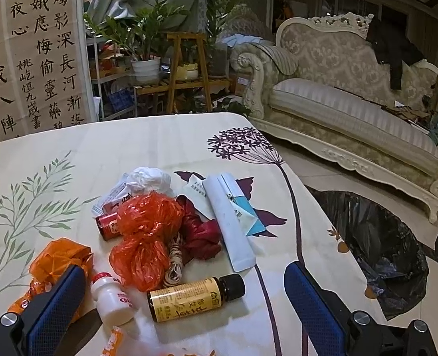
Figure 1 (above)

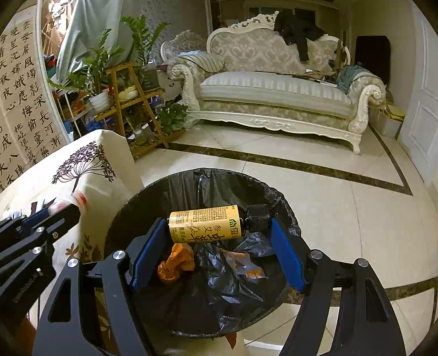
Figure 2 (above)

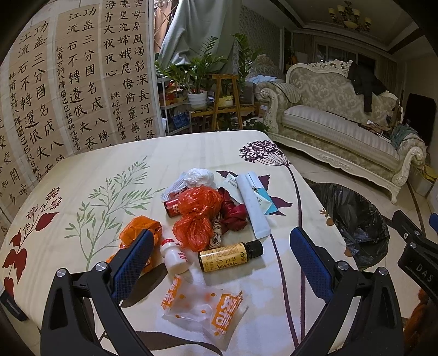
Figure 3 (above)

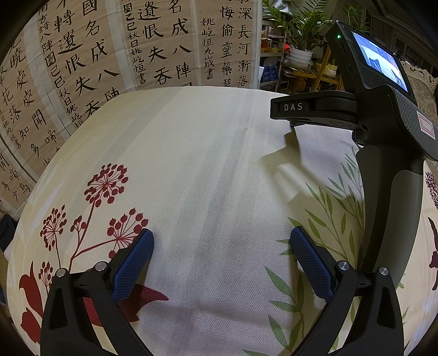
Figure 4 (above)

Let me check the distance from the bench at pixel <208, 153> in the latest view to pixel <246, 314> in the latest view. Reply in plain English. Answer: Straight-line distance, the bench at pixel <208, 153> in the latest view to pixel <246, 314> in the latest view: 0.141 m.
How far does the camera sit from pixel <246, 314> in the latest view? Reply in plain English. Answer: Pixel <246, 314> in the latest view sits 0.082 m from the camera.
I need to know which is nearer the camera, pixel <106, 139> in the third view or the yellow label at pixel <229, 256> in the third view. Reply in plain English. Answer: Comparing how far pixel <106, 139> in the third view and the yellow label at pixel <229, 256> in the third view are from the camera, the nearer is the yellow label at pixel <229, 256> in the third view.
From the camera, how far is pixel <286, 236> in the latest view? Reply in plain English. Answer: From where the picture was taken, pixel <286, 236> in the latest view is about 0.112 m away.
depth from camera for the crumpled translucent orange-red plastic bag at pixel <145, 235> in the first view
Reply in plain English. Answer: From the lens, the crumpled translucent orange-red plastic bag at pixel <145, 235> in the first view is about 0.176 m away.
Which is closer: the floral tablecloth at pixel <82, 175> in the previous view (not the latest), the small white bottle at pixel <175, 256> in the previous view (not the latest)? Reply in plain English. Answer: Out of the floral tablecloth at pixel <82, 175> in the previous view (not the latest) and the small white bottle at pixel <175, 256> in the previous view (not the latest), closest to the camera is the small white bottle.
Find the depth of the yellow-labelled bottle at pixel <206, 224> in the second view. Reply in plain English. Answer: From the lens, the yellow-labelled bottle at pixel <206, 224> in the second view is about 0.109 m away.
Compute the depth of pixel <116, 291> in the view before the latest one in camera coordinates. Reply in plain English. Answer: The depth of pixel <116, 291> in the view before the latest one is 0.053 m.
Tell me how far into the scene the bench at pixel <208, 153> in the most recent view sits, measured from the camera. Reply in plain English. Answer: The bench at pixel <208, 153> in the most recent view has a depth from the camera of 0.162 m.
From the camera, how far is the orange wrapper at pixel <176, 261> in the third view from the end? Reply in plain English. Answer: Looking through the camera, the orange wrapper at pixel <176, 261> in the third view from the end is about 0.251 m away.
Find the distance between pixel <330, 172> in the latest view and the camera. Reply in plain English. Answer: The depth at pixel <330, 172> in the latest view is 0.147 m.
